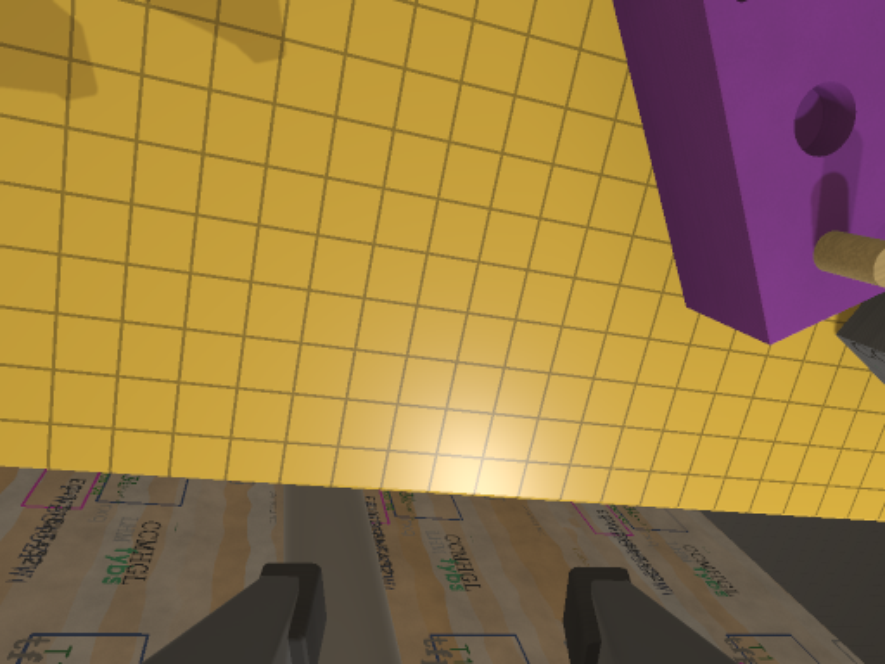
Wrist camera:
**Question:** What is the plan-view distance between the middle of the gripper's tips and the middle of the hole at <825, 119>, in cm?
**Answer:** about 14.9 centimeters

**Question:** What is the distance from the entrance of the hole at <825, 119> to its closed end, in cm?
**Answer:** about 1.2 centimeters

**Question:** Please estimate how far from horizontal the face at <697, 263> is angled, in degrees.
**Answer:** about 90°

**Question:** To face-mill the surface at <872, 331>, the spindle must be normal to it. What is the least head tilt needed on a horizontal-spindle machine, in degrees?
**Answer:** about 0°

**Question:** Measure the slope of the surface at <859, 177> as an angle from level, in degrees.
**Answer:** about 0°

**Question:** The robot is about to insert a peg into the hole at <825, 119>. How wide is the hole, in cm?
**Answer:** about 2.0 centimeters

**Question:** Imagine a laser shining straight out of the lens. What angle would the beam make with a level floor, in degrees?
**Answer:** about 68°

